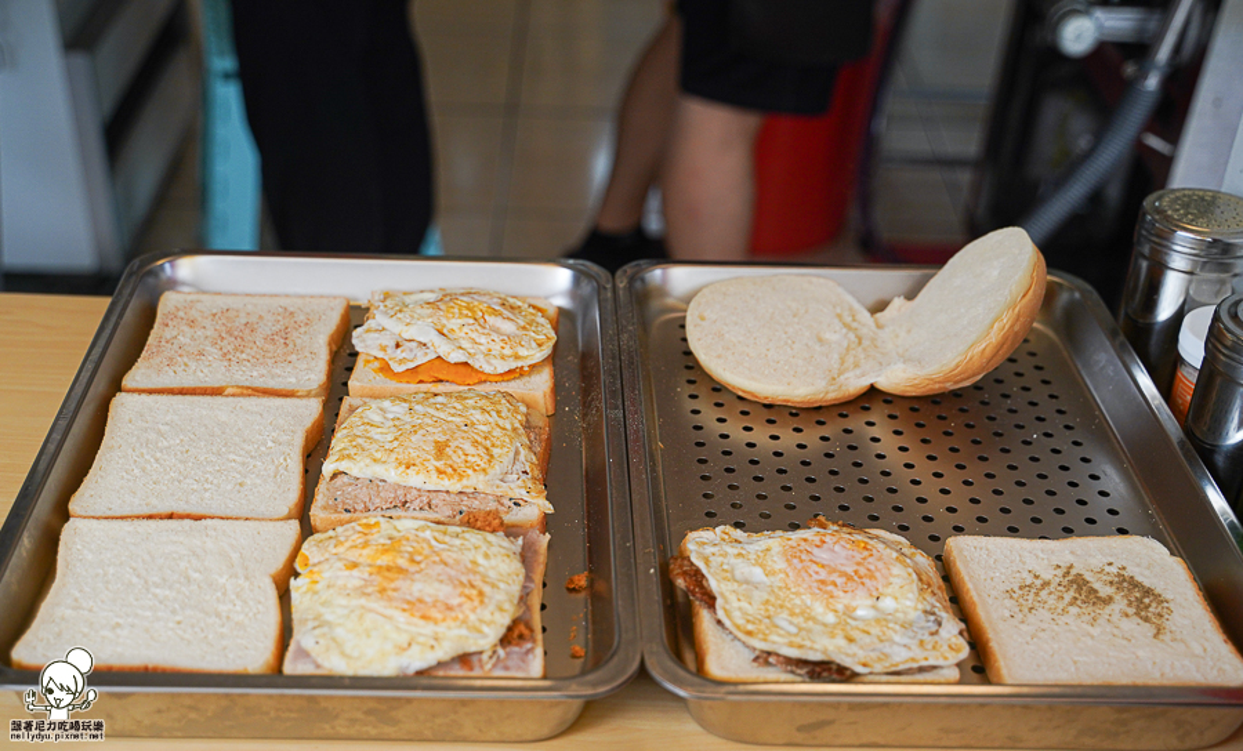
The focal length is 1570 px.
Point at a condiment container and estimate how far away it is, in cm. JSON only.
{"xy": [1189, 359], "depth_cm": 75.1}
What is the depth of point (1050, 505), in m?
0.744
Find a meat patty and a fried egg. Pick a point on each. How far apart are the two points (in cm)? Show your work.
Meat patty: pixel (403, 497), depth ≈ 71.1 cm
Fried egg: pixel (832, 595), depth ≈ 66.2 cm
Offset in the image plane ≈ 19.1 cm
Depth offset = 71.1 - 66.2 = 4.9 cm
Straight-line distance = √(offset in the image plane² + depth offset²) = √(19.1² + 4.9²) = 19.7 cm
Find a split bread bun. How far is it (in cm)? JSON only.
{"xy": [863, 344], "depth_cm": 82.4}
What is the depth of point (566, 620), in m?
0.679
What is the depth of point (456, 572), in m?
0.657
